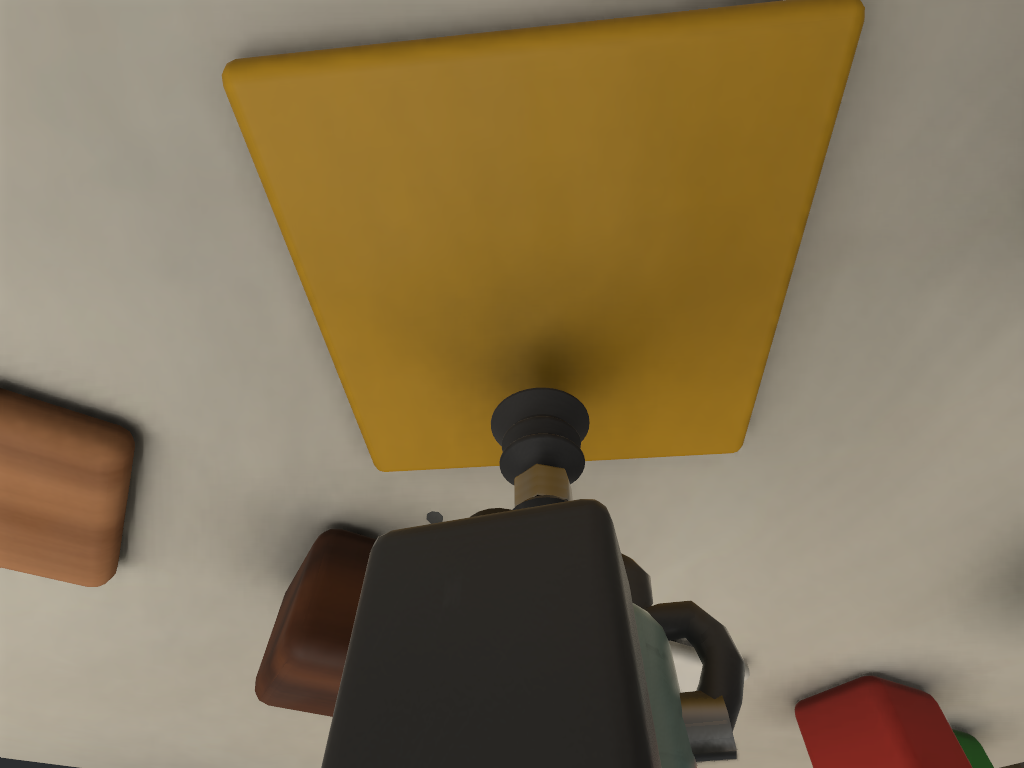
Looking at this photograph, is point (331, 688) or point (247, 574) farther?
point (247, 574)

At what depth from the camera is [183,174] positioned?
0.120 m

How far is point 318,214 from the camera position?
117 mm

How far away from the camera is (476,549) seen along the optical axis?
0.064 m

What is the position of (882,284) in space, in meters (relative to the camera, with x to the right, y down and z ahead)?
(0.095, -0.026, 0.137)

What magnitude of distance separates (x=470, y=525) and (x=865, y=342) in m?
0.136

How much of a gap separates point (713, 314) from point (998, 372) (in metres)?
0.096

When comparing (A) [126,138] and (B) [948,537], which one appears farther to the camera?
(B) [948,537]

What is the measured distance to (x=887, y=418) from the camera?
0.553ft

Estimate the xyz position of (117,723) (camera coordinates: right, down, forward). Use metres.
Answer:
(-0.271, 0.233, 0.366)

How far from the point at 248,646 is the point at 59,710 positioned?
186 millimetres

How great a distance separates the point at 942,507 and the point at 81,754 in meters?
0.592

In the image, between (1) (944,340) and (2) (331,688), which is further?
(2) (331,688)

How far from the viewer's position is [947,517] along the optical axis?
203mm

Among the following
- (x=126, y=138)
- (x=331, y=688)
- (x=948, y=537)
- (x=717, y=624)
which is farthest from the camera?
(x=948, y=537)

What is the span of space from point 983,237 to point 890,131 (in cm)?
4.1

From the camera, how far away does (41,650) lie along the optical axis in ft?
0.945

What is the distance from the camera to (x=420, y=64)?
98 mm

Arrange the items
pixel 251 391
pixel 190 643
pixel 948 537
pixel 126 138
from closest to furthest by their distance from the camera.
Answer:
pixel 126 138
pixel 251 391
pixel 948 537
pixel 190 643

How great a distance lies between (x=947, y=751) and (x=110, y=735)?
532 millimetres

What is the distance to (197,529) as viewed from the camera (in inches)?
8.33

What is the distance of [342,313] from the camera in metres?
0.134

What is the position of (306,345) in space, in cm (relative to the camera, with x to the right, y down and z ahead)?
(-5.8, -1.1, 15.1)
